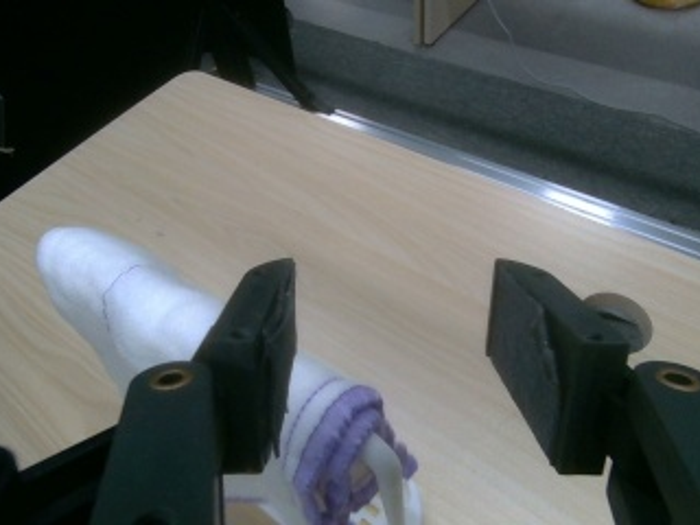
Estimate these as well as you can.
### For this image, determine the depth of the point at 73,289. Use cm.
16 cm

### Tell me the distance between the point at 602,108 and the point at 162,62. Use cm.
127 cm

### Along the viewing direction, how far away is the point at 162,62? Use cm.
134 cm

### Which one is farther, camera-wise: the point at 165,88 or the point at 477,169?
the point at 477,169

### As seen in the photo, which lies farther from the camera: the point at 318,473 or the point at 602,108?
the point at 602,108

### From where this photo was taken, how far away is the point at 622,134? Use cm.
130 cm

